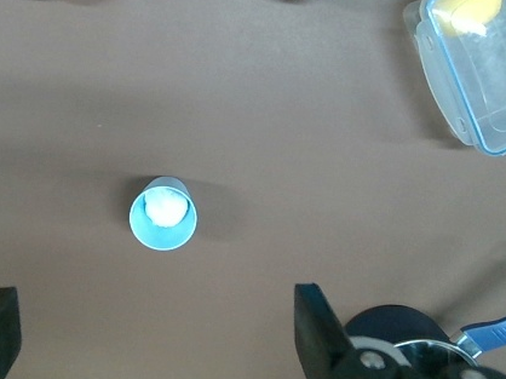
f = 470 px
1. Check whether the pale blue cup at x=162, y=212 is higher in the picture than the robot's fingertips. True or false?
True.
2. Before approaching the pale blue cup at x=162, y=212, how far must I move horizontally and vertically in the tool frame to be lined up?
1.8 cm left / 10.2 cm down.
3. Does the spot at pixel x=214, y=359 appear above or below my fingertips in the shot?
Below.
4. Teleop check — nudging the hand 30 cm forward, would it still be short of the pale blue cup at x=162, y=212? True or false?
True.
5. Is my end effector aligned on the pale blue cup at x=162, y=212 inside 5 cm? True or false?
False.
